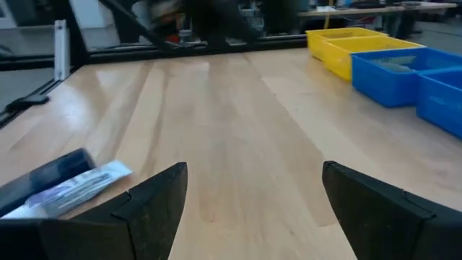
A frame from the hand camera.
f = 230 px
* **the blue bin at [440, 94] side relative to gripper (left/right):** right
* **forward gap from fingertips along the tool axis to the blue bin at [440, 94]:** 0.188 metres
